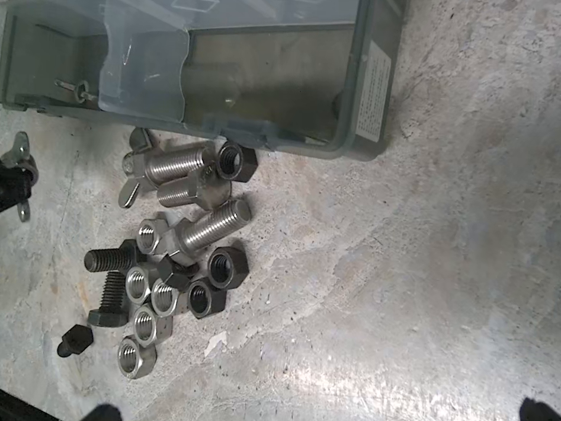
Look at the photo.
- proximity winner the spot at pixel (176,8) vs the spot at pixel (465,299): spot at pixel (465,299)
- depth order the spot at pixel (53,356) vs the spot at pixel (525,296) - farther: spot at pixel (53,356)
- camera depth of the spot at pixel (268,104) (millimeters): 228
